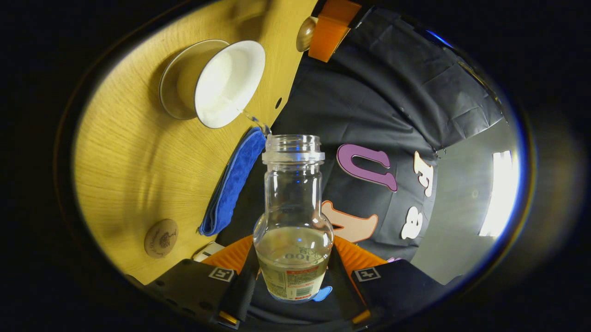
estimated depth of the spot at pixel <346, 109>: 0.780 m.
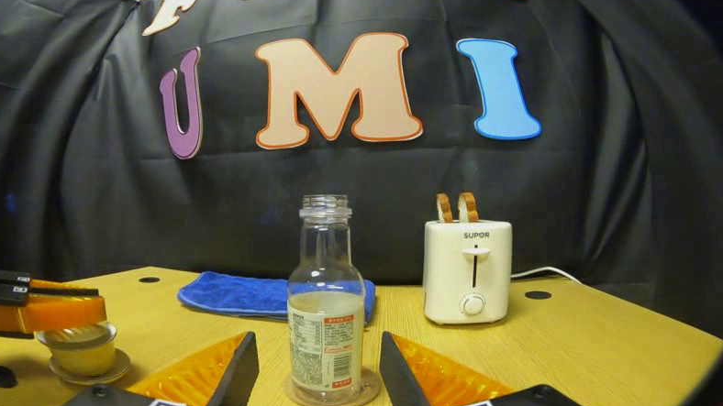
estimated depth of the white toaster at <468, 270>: 0.370 m.
